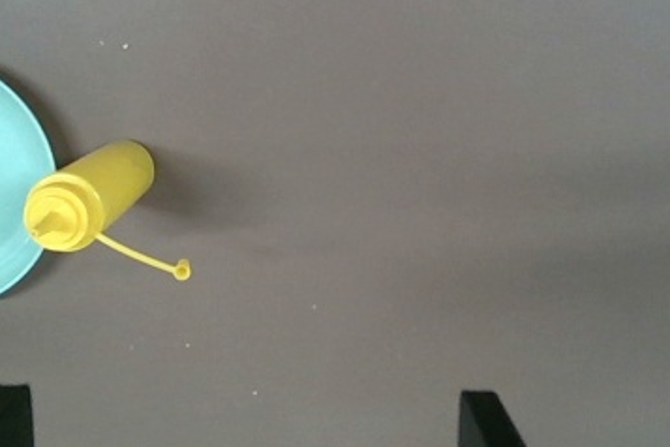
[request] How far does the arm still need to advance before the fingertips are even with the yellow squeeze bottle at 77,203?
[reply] 24.9 cm ahead.
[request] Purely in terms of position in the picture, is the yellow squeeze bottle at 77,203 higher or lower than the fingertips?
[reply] The yellow squeeze bottle at 77,203 is higher in the picture.
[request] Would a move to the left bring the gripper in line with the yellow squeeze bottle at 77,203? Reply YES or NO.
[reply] YES
